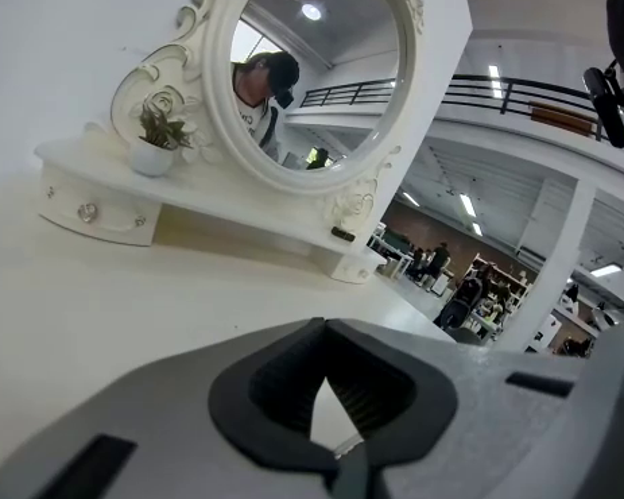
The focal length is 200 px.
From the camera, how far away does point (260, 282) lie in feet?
1.10

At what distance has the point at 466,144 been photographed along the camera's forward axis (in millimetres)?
1926

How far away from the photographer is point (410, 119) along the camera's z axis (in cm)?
49.0

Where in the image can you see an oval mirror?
[314, 57]

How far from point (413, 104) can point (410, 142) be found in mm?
127

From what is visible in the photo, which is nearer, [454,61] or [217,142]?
[217,142]

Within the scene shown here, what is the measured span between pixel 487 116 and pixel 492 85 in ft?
2.76

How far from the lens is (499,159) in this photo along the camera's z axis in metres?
1.74

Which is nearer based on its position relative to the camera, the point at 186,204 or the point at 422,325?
the point at 186,204

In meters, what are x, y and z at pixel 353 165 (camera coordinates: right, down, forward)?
(0.107, -0.216, 0.482)

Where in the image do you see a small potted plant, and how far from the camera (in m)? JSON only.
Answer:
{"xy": [154, 138], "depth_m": 0.210}

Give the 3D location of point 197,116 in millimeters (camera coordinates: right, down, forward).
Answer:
(-193, -211, 266)

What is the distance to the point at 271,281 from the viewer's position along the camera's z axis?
35.7cm

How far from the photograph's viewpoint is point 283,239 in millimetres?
495

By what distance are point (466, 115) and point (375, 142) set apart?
2688mm

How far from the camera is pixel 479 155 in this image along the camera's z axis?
1970mm

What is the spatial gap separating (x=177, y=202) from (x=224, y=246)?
0.508 feet

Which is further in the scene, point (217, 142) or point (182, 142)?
point (217, 142)

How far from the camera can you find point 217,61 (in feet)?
0.73
